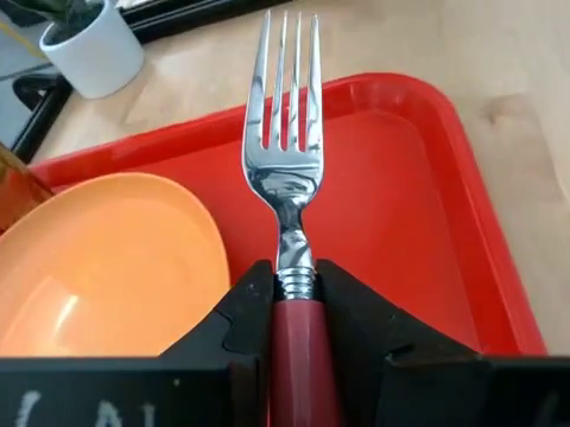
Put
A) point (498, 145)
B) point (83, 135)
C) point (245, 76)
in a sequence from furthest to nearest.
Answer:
1. point (83, 135)
2. point (245, 76)
3. point (498, 145)

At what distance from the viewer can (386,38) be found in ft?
1.137

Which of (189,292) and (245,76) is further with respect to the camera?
(245,76)

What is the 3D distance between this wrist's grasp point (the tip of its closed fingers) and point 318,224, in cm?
14.9

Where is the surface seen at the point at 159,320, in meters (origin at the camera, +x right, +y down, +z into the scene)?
(-0.084, 0.072, 0.250)

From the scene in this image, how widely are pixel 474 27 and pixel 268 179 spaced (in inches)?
11.26

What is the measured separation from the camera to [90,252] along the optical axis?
0.989 ft

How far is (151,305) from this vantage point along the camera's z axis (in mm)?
259

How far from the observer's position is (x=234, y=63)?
15.92 inches

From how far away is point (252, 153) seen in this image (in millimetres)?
128

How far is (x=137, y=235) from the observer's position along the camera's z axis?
29.0cm

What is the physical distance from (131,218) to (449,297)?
22.8cm

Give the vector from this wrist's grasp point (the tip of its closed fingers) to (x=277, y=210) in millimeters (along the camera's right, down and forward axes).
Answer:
(-5, -21, 7)

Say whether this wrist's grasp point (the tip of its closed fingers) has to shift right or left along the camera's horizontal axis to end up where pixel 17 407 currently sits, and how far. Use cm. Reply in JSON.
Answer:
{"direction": "left", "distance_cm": 2.8}

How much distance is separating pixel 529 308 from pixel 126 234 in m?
0.262

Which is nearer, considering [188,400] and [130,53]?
[188,400]

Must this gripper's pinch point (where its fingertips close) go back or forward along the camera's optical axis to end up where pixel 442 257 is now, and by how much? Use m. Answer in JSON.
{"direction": "forward", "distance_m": 0.110}

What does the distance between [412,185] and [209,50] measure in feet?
0.995

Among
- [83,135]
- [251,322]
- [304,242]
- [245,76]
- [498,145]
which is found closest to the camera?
[251,322]

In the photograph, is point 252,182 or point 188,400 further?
point 252,182

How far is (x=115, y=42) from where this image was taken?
43.4 centimetres

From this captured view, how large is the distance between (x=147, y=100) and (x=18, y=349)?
0.276m

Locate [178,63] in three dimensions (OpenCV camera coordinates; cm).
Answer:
(-12.6, -17.6, 44.4)

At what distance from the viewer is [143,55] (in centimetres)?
47.5

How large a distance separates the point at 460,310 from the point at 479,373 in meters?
0.180

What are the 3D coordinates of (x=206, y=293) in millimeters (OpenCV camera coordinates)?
(-50, 50, 239)

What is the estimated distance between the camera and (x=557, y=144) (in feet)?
0.782
